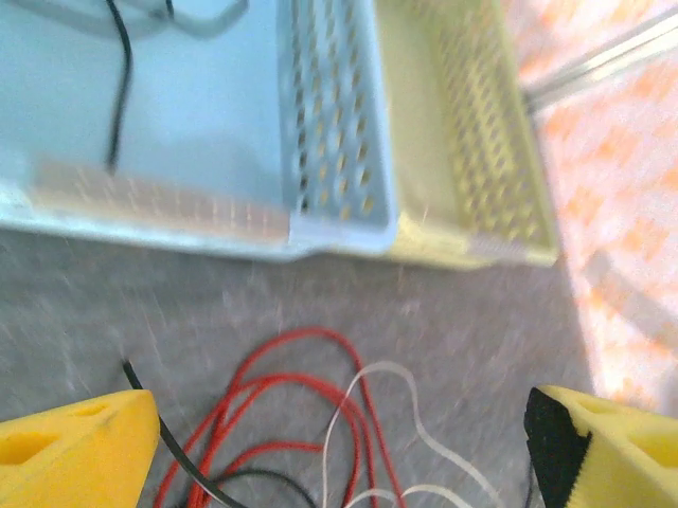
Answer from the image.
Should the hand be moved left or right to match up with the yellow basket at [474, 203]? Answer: right
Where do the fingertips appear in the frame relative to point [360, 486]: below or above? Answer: above
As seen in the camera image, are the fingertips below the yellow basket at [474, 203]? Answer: yes
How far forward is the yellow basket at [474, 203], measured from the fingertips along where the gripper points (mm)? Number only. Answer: 315
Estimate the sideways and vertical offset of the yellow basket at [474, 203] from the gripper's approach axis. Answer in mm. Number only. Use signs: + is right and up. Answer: (129, -58)
